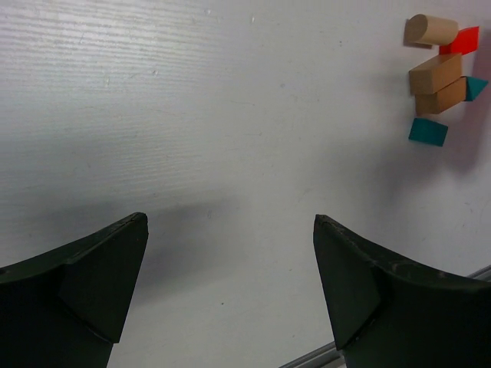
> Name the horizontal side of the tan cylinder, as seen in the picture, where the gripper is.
left
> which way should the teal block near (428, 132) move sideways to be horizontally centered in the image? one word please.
left
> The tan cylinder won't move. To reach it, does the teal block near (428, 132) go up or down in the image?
up
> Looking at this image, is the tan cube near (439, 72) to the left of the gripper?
no
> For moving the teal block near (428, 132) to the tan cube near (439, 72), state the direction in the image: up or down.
up
